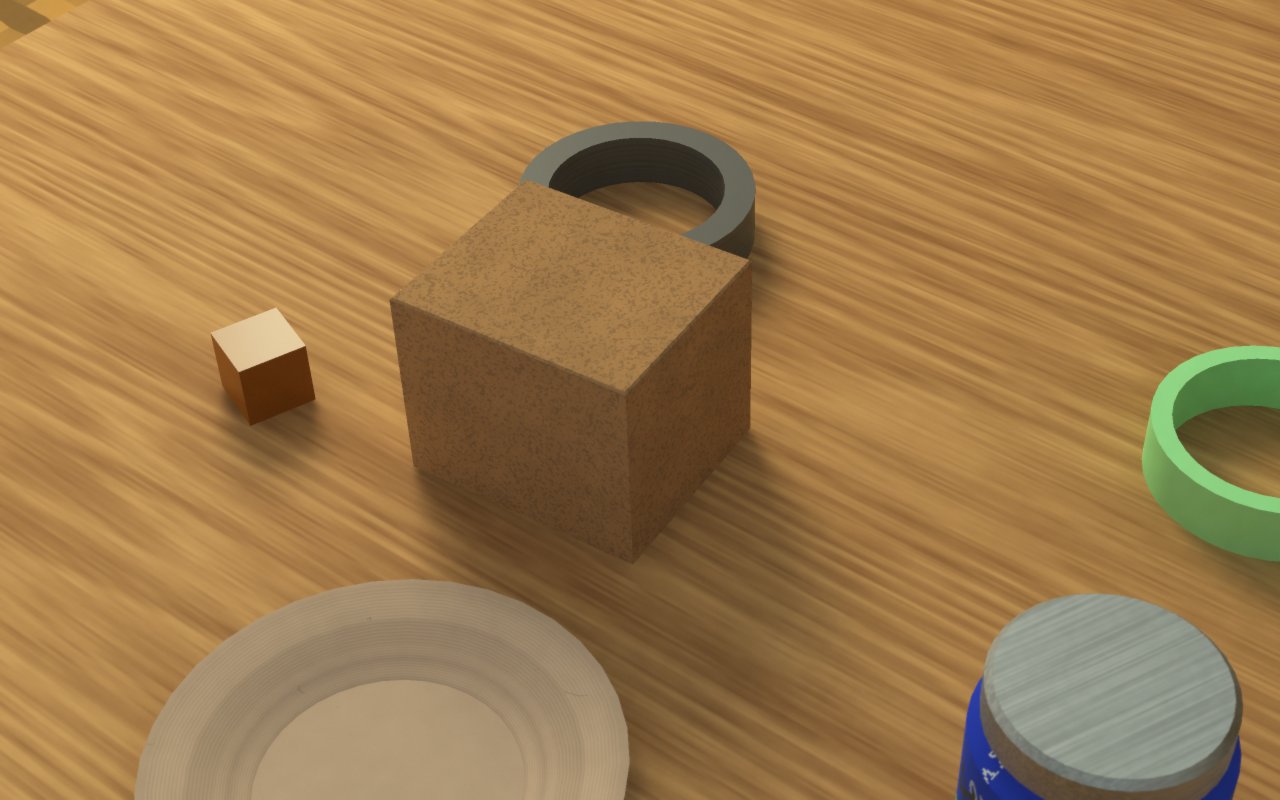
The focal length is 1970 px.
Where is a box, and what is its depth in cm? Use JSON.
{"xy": [576, 366], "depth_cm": 66.8}
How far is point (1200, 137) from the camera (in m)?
0.902
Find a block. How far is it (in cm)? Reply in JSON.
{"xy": [263, 366], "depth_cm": 76.1}
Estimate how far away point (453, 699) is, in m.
0.664
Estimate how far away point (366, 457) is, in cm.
75.9
